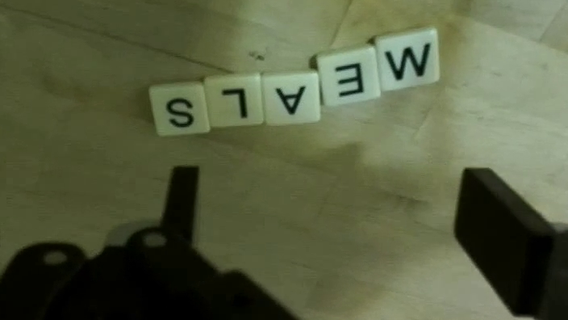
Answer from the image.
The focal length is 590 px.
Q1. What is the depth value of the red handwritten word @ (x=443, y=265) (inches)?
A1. can't see any red handwritten word

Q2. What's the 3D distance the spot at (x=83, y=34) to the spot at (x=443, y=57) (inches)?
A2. 4.6 inches

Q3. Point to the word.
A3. (x=235, y=99)

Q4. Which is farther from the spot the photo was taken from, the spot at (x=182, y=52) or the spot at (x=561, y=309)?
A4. the spot at (x=182, y=52)

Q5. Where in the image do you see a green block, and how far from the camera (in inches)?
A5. green block not found

